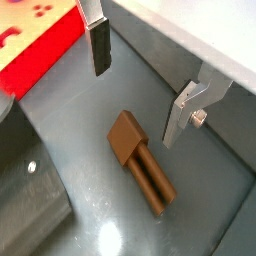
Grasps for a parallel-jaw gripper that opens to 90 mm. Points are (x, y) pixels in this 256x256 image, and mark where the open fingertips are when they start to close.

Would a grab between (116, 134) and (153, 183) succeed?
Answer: No

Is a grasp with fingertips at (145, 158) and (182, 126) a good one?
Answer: No

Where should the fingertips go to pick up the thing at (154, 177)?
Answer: [[108, 170], [156, 145]]

